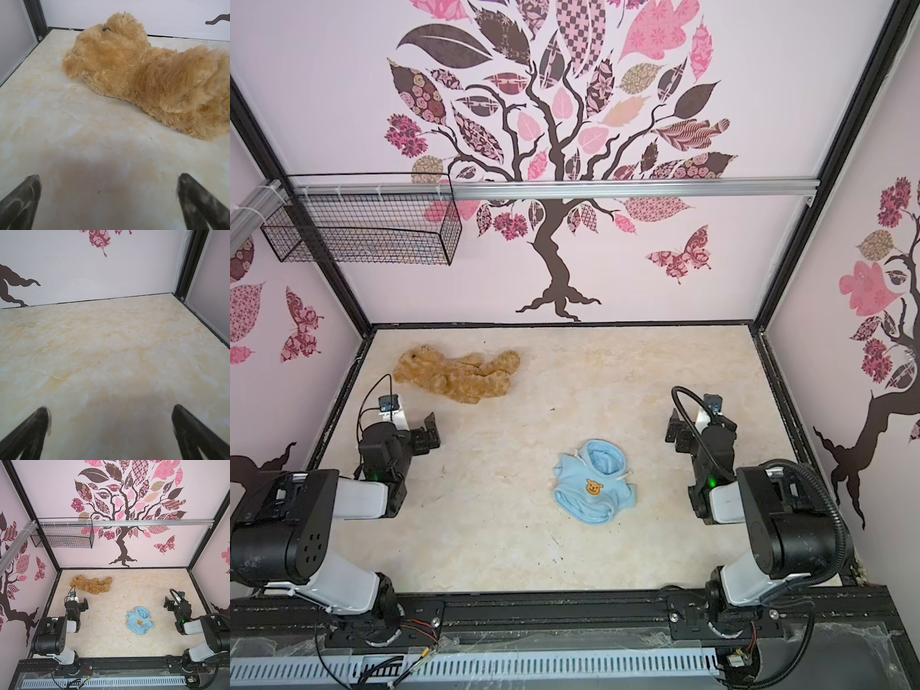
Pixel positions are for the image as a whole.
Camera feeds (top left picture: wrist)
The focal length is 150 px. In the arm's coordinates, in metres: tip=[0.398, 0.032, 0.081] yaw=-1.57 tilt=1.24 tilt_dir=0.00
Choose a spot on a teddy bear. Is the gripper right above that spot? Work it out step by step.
Teddy bear: at (156, 78)
Where the gripper would land: (106, 208)
Offset right in the picture ~ 0.054 m
Offset up in the picture ~ 0.095 m
Picture right, in the arm's axes = (cos(yaw), sin(yaw)) = (cos(-1.57), sin(-1.57)) = (0.001, -1.000)
Picture up, in the arm's axes = (-sin(yaw), cos(yaw)) = (1.000, 0.001)
Move = offset right * picture right + offset up * picture up = 0.054 * (0.001, -1.000) + 0.095 * (1.000, 0.001) = (0.095, -0.054) m
New position = tip + move = (0.398, 0.032) + (0.095, -0.054) = (0.493, -0.022) m
Distance to move = sqrt(0.095**2 + (-0.054)**2) = 0.109 m
Lined up (within 0.02 m)? 0.109 >= 0.02, so no
